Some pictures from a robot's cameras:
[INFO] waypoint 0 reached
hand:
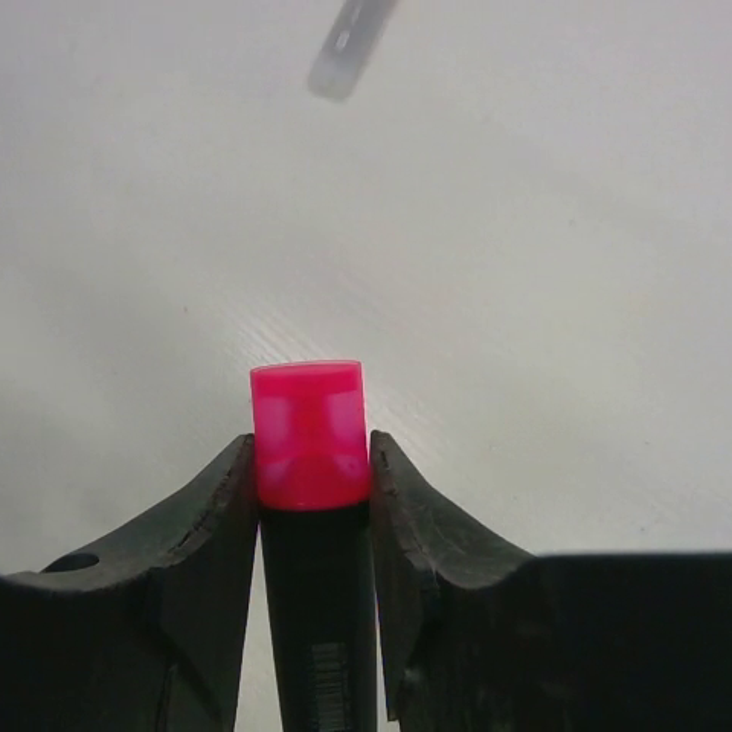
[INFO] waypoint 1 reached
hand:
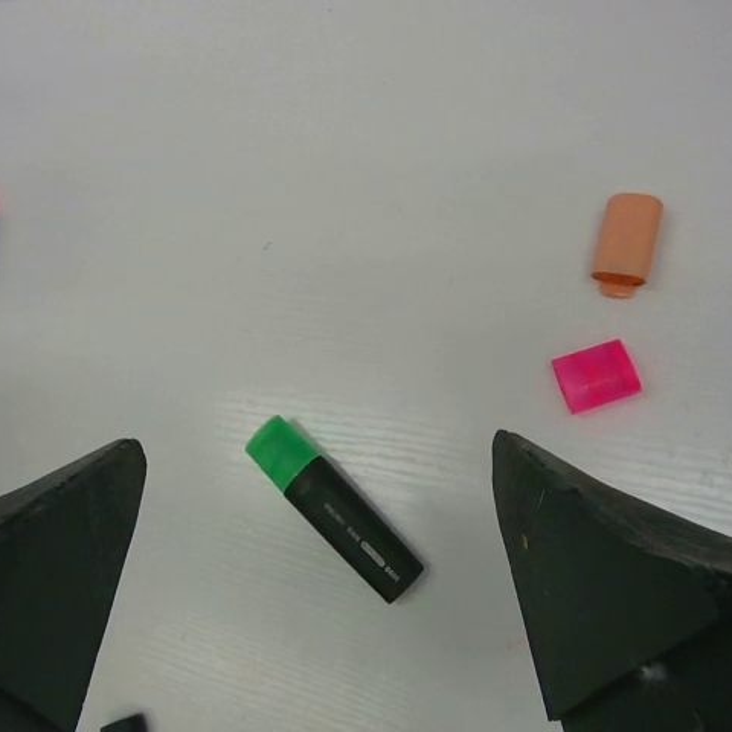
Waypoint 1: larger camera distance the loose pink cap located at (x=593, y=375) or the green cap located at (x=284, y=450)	the green cap
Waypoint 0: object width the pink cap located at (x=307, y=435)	26 mm
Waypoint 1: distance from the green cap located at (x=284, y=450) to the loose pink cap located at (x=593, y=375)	147 mm
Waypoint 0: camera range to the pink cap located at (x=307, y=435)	134 mm
